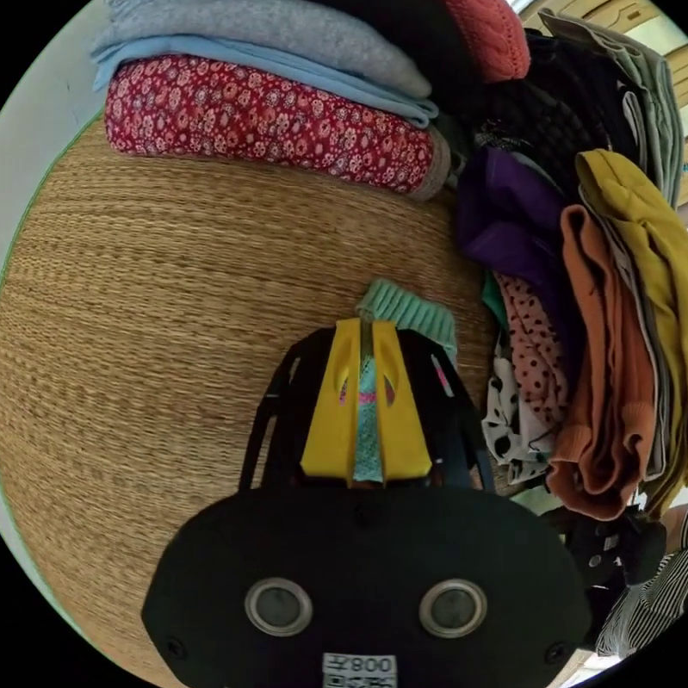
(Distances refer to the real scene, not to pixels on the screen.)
Q1. How long would a straight line from the point at x=534, y=345 to the point at x=232, y=164 be? A rough figure will do.
A1. 30 centimeters

Q2. please estimate depth for the point at x=215, y=294
A rough figure will do.
A2. 15 centimeters

Q3. From where this photo was taken, how far away is the point at x=537, y=344? A rough figure will do.
A3. 17 centimeters

Q4. how far away is the point at x=534, y=345 from the camera in this shot
A rough figure will do.
A4. 17 centimeters

Q5. From where the camera sits, does the point at x=232, y=164 lie nearer than the point at x=411, y=472? Reply YES or NO.
A5. NO

Q6. I want to know how far the point at x=537, y=344 is from the point at x=258, y=249. A rough figure will do.
A6. 24 centimeters

Q7. Now find how far the point at x=411, y=472 is from the point at x=215, y=294. A rough figure will do.
A7. 15 centimeters

Q8. Please report how much more distance separates the camera from the point at x=372, y=190 than from the point at x=258, y=249. A rough figure will do.
A8. 3 centimeters

